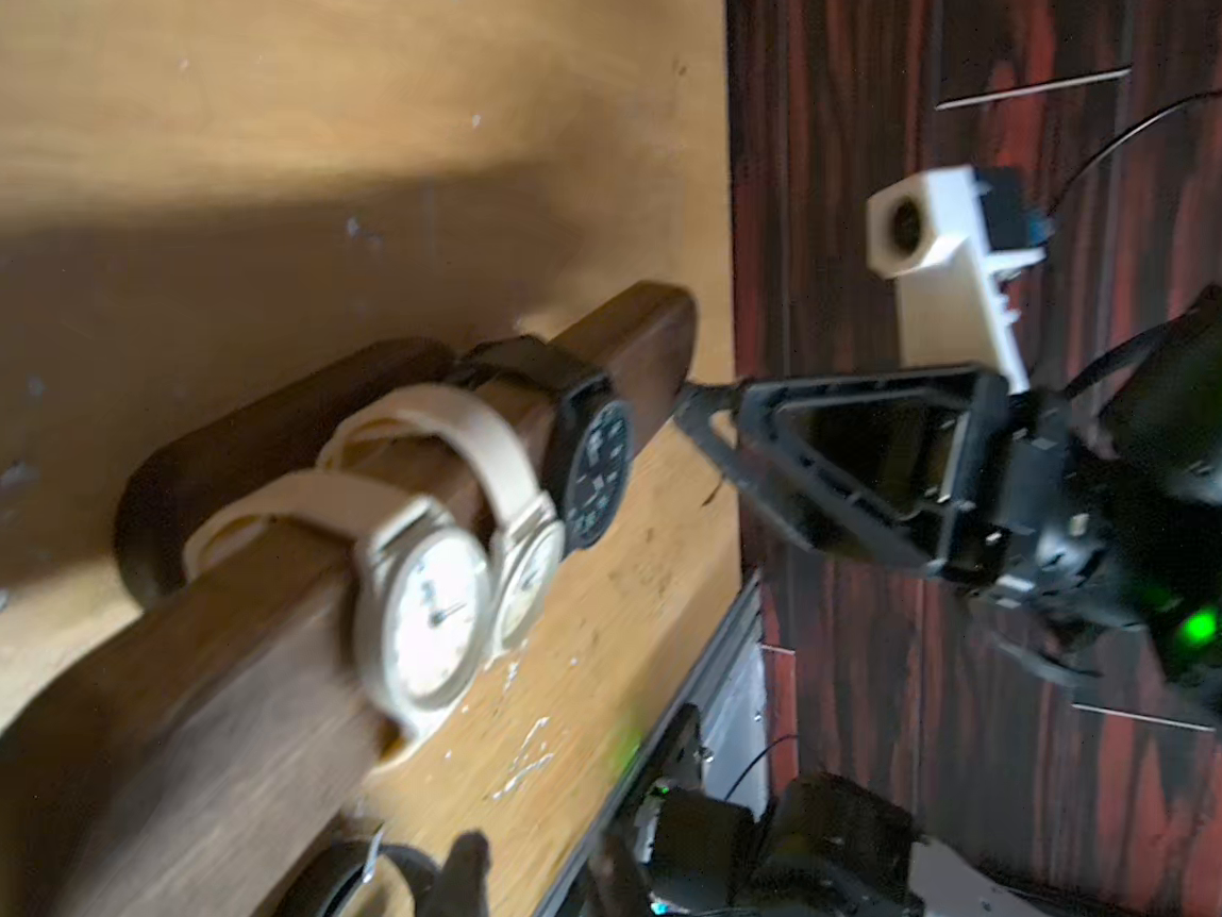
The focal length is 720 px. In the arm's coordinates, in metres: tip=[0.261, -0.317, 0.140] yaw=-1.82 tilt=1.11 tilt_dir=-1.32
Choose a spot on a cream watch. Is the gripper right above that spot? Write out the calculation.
Cream watch: at (441, 413)
Going straight down, the gripper lands at: (298, 788)
Gap right in the picture ≈ 0.045 m
Gap up in the picture ≈ 0.058 m
Picture right, in the arm's axes = (cos(yaw), sin(yaw)) = (cos(-1.82), sin(-1.82)) = (-0.247, -0.969)
Picture up, in the arm's axes = (-sin(yaw), cos(yaw)) = (0.969, -0.247)
Move = gap right * picture right + gap up * picture up = 0.045 * (-0.247, -0.969) + 0.058 * (0.969, -0.247) = (0.045, -0.058) m
New position = tip + move = (0.261, -0.317) + (0.045, -0.058) = (0.306, -0.375) m
Length of the move = sqrt(0.045^2 + (-0.058)^2) = 0.073 m
Lined up (within 0.02 m)? 0.073 >= 0.02, so no
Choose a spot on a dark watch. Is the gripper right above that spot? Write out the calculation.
Dark watch: at (590, 453)
Going straight down, the gripper lands at: (298, 788)
Gap right in the picture ≈ 0.088 m
Gap up in the picture ≈ 0.049 m
Picture right, in the arm's axes = (cos(yaw), sin(yaw)) = (cos(-1.82), sin(-1.82)) = (-0.247, -0.969)
Picture up, in the arm's axes = (-sin(yaw), cos(yaw)) = (0.969, -0.247)
Move = gap right * picture right + gap up * picture up = 0.088 * (-0.247, -0.969) + 0.049 * (0.969, -0.247) = (0.026, -0.097) m
New position = tip + move = (0.261, -0.317) + (0.026, -0.097) = (0.287, -0.414) m
Length of the move = sqrt(0.026^2 + (-0.097)^2) = 0.100 m
Lined up (within 0.02 m)? 0.100 >= 0.02, so no
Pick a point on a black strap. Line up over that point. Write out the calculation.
Black strap: at (335, 873)
Going straight down, the gripper lands at: (298, 788)
Gap right in the picture ≈ 0.083 m
Gap up in the picture ≈ -0.076 m
Picture right, in the arm's axes = (cos(yaw), sin(yaw)) = (cos(-1.82), sin(-1.82)) = (-0.247, -0.969)
Picture up, in the arm's axes = (-sin(yaw), cos(yaw)) = (0.969, -0.247)
Move = gap right * picture right + gap up * picture up = 0.083 * (-0.247, -0.969) + (-0.076) * (0.969, -0.247) = (-0.094, -0.062) m
New position = tip + move = (0.261, -0.317) + (-0.094, -0.062) = (0.167, -0.379) m
Length of the move = sqrt((-0.094)^2 + (-0.062)^2) = 0.113 m
Already lined up (within 0.02 m)? 0.113 >= 0.02, so no
